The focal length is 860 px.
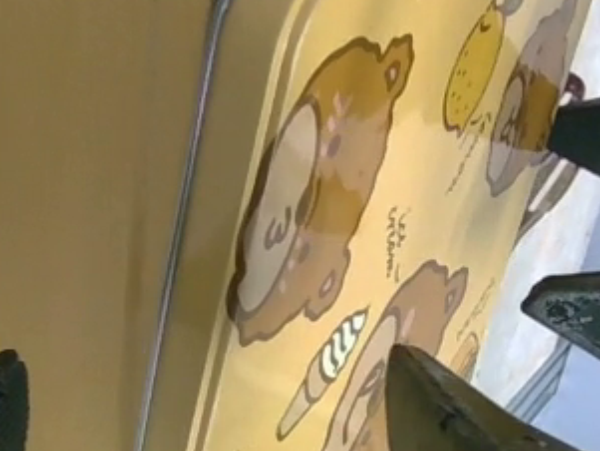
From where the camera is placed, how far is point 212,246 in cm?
13.8

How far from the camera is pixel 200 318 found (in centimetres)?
14.3

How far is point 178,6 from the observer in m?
0.130

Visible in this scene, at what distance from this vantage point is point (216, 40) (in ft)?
0.421

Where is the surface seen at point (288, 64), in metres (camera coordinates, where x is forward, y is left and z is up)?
(0.127, 0.002, 0.023)

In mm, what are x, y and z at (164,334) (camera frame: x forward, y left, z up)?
(147, 24, -19)

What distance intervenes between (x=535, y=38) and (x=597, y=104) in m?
0.068

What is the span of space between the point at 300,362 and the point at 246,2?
0.254 ft

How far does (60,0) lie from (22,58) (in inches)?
0.60

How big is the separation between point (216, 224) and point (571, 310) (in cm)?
13.4

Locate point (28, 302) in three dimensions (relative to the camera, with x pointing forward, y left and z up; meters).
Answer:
(0.169, 0.055, -0.015)

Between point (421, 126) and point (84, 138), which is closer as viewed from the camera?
point (84, 138)

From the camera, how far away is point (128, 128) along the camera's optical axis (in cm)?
14.1

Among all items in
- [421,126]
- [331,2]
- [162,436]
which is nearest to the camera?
[331,2]

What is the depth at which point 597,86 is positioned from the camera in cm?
67.2

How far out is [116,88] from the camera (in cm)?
14.1

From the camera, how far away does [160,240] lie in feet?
0.469

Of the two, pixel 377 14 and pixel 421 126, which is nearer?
pixel 377 14

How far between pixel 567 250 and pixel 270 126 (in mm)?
697

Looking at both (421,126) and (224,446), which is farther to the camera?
(421,126)

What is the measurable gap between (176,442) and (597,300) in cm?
12.9

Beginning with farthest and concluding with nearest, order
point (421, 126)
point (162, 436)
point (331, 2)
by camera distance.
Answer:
point (421, 126) → point (162, 436) → point (331, 2)

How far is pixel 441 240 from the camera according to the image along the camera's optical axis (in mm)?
226
